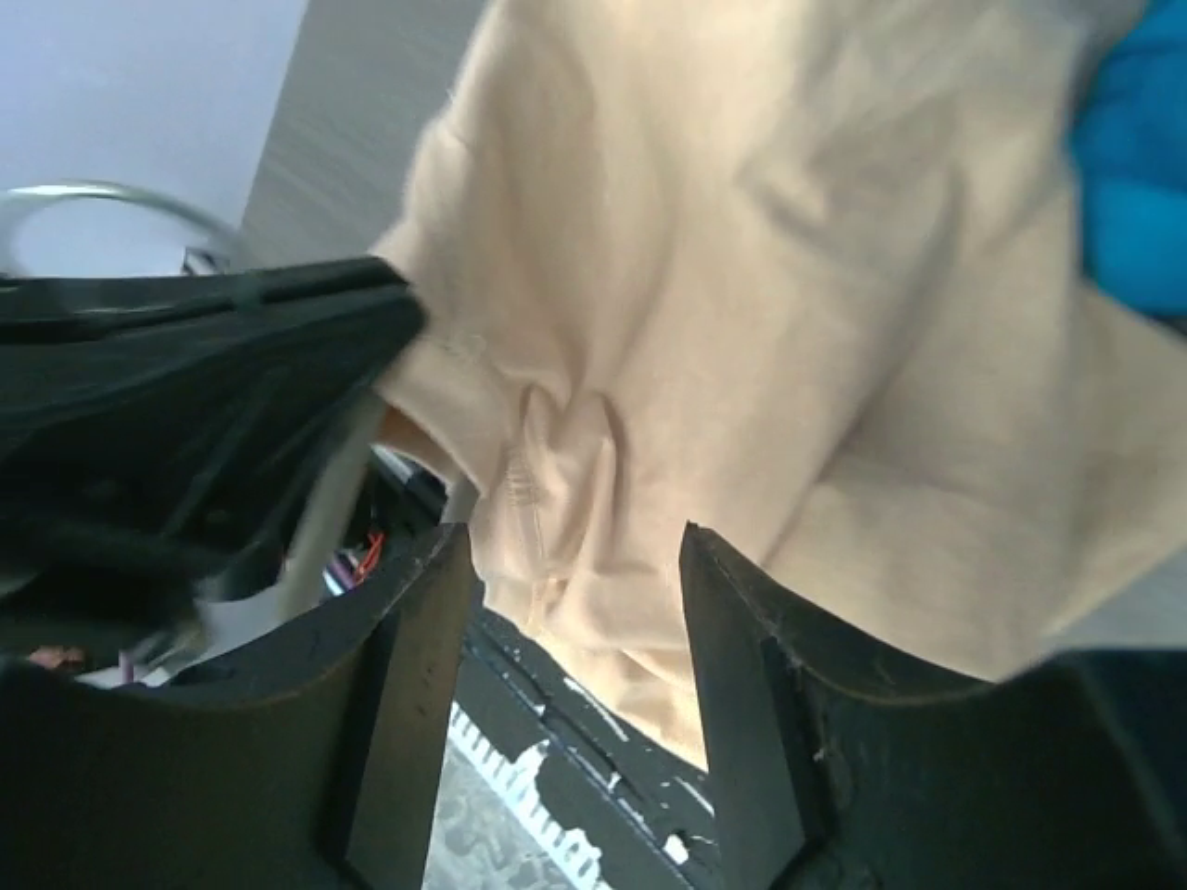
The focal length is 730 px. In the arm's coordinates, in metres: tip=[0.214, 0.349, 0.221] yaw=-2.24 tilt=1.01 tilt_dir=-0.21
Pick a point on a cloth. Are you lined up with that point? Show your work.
Cloth: at (739, 254)
Where the gripper would land if lowered vertically: (773, 503)
Gap right in the image: about -0.012 m
Gap up in the image: about 0.085 m
Image right, in the arm's axes = (cos(yaw), sin(yaw)) = (cos(-2.24), sin(-2.24)) = (-0.620, -0.784)
Image up, in the arm's axes = (-sin(yaw), cos(yaw)) = (0.784, -0.620)
Move = gap right * image right + gap up * image up = -0.012 * (-0.620, -0.784) + 0.085 * (0.784, -0.620) = (0.074, -0.043) m
Goal = tip + move = (0.214, 0.349) + (0.074, -0.043) = (0.288, 0.306) m
Distance to move = sqrt(0.074^2 + (-0.043)^2) = 0.086 m
Lined up (within 0.02 m)? 0.086 >= 0.02, so no
